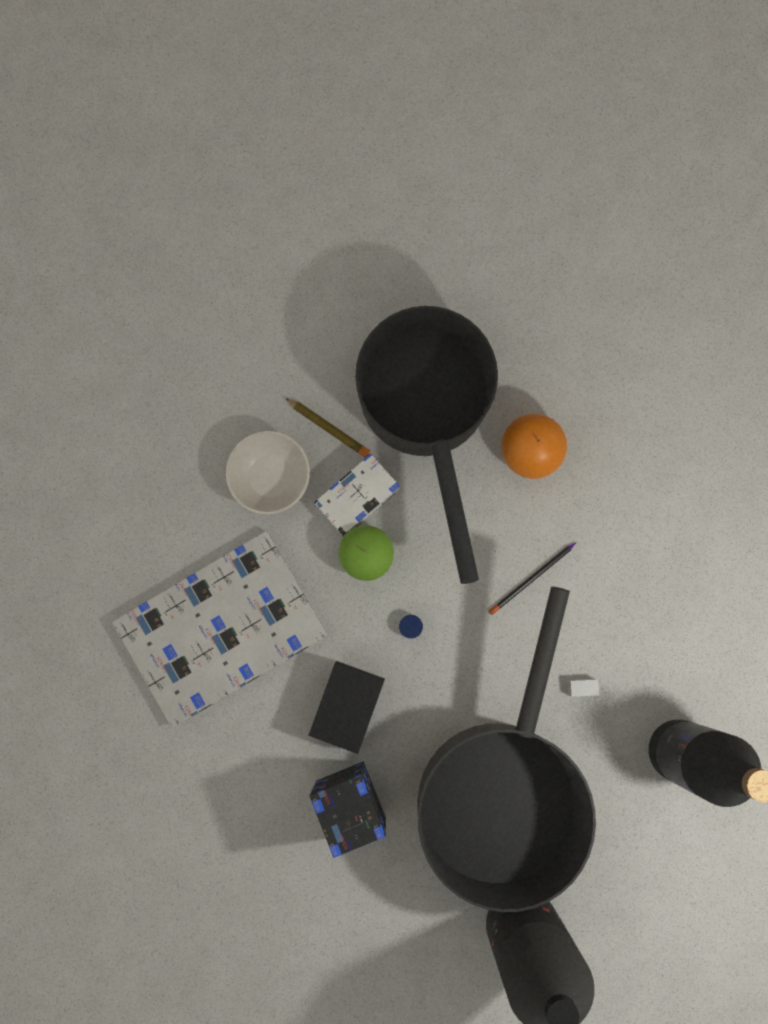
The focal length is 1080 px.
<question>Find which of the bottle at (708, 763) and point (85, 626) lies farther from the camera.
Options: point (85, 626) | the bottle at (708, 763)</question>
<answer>point (85, 626)</answer>
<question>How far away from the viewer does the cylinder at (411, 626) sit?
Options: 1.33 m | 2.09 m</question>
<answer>1.33 m</answer>
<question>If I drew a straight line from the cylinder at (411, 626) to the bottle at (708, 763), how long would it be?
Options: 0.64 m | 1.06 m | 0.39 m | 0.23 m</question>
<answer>0.39 m</answer>
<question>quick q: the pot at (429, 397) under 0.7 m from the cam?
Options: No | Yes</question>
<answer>No</answer>
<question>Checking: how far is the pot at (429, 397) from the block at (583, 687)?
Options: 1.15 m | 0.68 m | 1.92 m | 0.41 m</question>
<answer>0.41 m</answer>
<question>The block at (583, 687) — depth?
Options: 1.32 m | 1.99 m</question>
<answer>1.32 m</answer>
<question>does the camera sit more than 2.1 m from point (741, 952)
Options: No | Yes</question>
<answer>No</answer>
